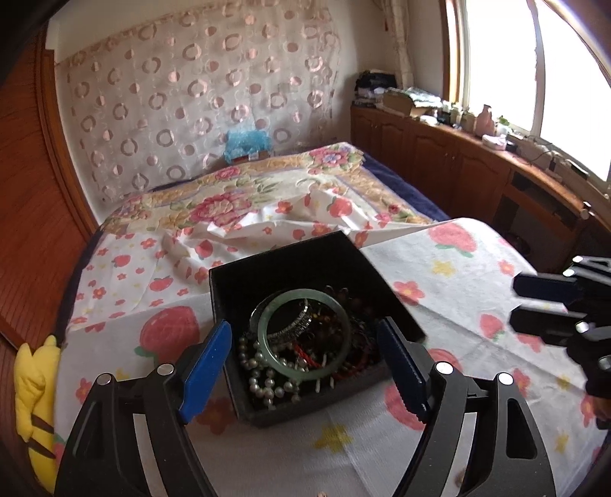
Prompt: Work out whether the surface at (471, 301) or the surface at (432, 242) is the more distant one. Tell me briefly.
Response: The surface at (432, 242), it's more distant.

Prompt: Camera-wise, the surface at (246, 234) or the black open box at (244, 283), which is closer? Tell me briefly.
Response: The black open box at (244, 283) is nearer.

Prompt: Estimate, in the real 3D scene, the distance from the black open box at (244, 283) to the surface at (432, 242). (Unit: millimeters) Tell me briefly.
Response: 241 mm

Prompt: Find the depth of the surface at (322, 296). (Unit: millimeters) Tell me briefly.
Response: 185 mm or so.

